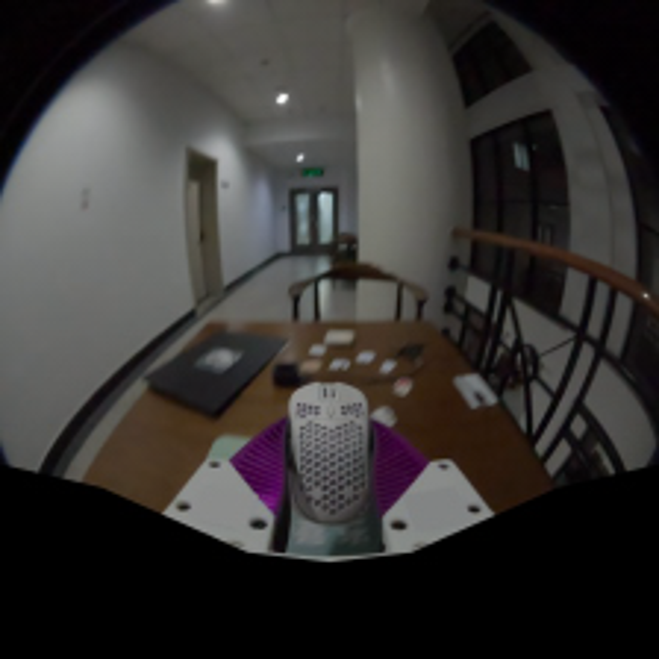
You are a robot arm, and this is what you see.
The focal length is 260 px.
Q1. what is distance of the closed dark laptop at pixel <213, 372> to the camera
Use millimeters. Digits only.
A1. 494

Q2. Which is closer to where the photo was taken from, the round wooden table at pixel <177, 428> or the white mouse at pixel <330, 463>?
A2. white mouse

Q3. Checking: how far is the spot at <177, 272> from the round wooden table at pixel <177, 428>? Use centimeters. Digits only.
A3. 266.8

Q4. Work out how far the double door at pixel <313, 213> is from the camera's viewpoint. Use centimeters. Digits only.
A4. 641.7

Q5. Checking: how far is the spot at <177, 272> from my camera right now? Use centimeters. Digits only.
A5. 245.6

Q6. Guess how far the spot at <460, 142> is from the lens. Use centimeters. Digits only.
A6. 118.5

